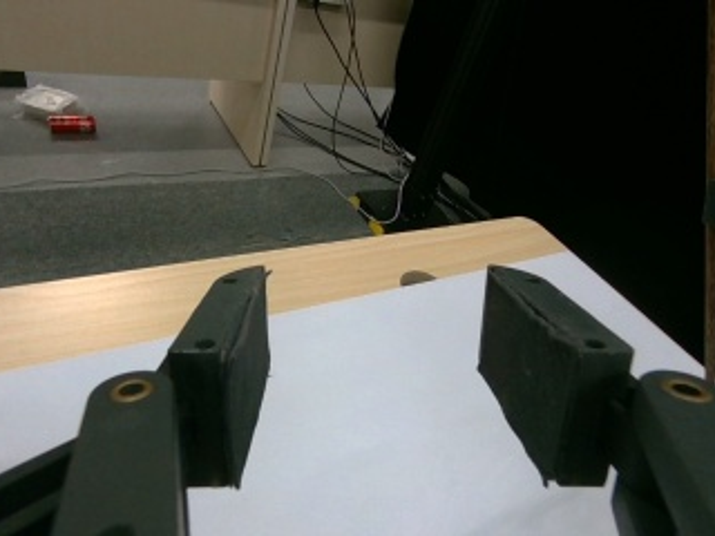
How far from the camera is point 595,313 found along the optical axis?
507 millimetres

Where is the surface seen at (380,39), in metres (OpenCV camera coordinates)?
(0.080, -0.798, 1.686)

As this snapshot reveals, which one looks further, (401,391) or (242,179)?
(242,179)

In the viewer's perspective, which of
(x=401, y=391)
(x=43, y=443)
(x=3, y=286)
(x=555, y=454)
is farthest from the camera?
(x=3, y=286)

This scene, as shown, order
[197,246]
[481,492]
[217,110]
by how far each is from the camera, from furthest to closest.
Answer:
1. [217,110]
2. [197,246]
3. [481,492]

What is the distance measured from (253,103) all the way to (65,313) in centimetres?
154.4

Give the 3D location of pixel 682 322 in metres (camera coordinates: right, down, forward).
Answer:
(0.756, 0.128, 1.154)

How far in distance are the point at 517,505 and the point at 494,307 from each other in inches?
10.99

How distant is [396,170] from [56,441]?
1957 millimetres

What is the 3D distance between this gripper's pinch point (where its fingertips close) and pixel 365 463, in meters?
0.23

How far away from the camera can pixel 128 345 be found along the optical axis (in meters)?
0.35

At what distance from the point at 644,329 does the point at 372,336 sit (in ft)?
1.00

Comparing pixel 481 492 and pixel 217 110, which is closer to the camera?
pixel 481 492

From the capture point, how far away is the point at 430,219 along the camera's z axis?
1.81m

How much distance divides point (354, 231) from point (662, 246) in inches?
35.78

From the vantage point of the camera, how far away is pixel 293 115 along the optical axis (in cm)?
227.5

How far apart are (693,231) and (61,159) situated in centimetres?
180.7

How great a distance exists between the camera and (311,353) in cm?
36.7

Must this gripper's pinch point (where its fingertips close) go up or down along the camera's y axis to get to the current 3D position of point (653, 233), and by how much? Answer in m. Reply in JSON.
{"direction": "up", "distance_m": 0.090}

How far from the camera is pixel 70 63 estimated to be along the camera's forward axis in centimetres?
131.1

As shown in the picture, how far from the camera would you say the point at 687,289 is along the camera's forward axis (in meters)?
1.14

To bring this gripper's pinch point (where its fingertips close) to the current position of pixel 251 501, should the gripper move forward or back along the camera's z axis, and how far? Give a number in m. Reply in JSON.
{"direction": "forward", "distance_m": 0.162}

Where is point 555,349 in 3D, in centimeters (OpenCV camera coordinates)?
(3.1, 1.3, 7.8)

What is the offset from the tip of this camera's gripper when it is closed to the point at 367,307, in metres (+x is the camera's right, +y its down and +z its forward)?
(0.004, 0.026, 0.307)

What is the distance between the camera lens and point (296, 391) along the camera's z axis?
33.9 cm

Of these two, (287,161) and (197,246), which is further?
(287,161)

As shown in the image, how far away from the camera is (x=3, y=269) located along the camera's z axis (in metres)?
1.16
